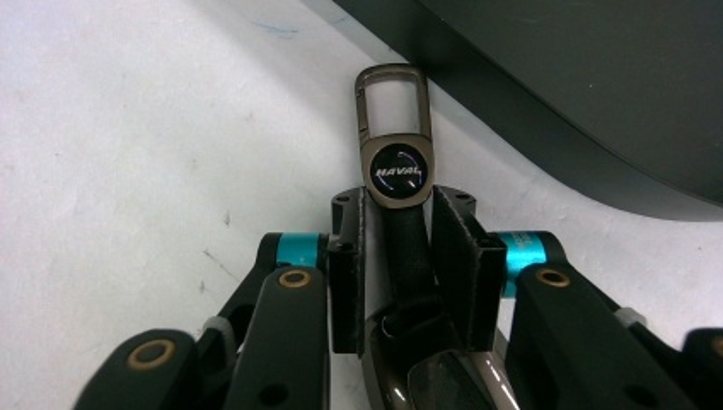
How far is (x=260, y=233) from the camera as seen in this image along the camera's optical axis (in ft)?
0.37

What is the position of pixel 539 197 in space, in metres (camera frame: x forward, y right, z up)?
(0.112, 0.054, 0.002)

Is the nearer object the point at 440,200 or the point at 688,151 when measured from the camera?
the point at 440,200

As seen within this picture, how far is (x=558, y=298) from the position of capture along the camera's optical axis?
2.42 inches

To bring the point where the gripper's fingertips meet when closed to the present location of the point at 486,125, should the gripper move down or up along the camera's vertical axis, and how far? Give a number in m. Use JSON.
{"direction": "up", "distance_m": 0.031}

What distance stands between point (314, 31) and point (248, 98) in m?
0.03

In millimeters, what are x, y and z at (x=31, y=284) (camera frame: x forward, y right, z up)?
(111, -99, -24)

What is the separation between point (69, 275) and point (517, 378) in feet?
0.41

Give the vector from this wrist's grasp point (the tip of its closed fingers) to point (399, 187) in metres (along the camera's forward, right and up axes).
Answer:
(-0.021, 0.001, 0.011)

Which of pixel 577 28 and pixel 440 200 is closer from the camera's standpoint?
pixel 440 200

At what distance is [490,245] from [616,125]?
0.07 metres

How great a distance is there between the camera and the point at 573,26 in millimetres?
113

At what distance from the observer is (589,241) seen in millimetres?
111

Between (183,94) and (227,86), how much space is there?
0.01 metres

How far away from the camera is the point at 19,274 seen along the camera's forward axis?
4.37 inches

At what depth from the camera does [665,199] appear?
0.09 m

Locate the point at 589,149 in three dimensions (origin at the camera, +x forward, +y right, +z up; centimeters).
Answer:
(8.6, 5.3, 1.3)

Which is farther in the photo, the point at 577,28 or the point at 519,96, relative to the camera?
the point at 577,28

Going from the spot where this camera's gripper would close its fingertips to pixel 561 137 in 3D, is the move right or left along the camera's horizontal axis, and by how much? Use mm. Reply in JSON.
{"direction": "right", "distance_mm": 40}

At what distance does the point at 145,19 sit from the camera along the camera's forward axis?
0.12 m

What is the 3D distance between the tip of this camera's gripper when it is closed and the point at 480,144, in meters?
0.04

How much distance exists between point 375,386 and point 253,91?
90 mm

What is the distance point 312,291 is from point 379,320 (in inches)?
1.09

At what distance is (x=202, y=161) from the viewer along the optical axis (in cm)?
11.3

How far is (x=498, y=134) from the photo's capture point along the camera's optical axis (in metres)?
0.11
